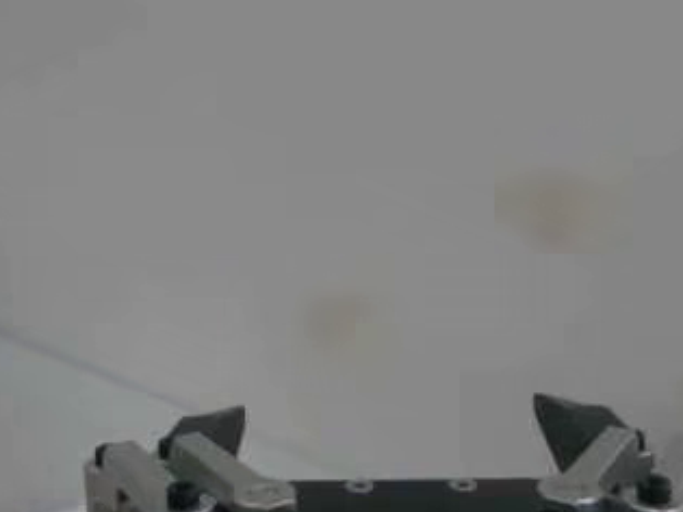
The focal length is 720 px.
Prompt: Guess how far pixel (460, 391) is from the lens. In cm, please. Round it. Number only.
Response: 69

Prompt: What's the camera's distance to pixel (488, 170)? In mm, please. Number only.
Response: 666

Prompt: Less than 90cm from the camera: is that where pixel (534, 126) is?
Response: Yes.

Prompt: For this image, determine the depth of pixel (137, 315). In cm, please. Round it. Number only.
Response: 71

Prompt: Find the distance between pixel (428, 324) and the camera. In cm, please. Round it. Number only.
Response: 69

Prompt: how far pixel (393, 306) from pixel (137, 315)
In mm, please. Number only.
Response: 251

